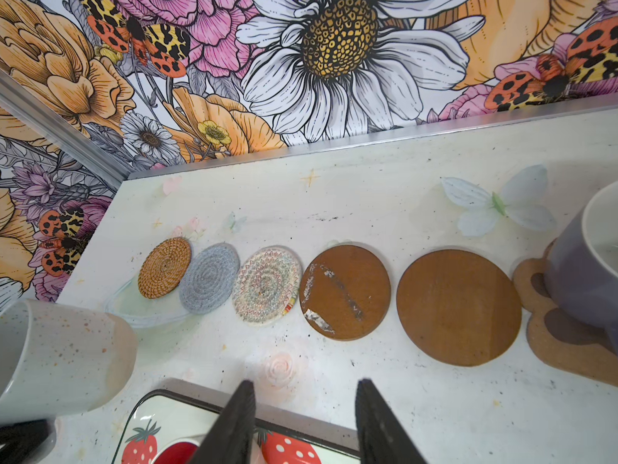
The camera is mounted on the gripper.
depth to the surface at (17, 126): 534 millimetres.
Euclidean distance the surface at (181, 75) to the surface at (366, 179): 338 millimetres.
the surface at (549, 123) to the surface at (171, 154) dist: 681 millimetres.
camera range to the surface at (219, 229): 449 millimetres.
